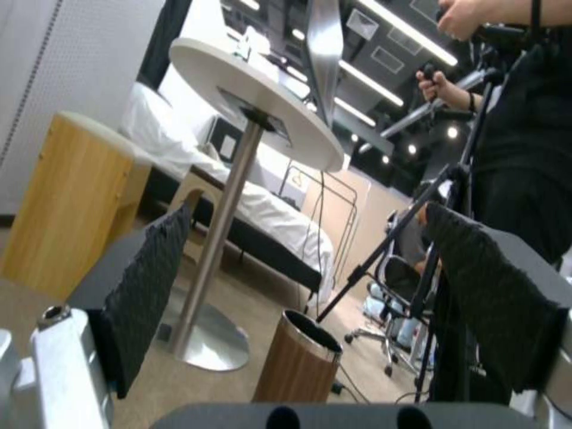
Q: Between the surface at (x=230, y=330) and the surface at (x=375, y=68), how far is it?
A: 5.82 meters
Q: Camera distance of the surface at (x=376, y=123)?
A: 7.05 meters
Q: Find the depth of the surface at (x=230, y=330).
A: 1.34 meters
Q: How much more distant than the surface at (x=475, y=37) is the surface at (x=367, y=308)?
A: 3.41 meters
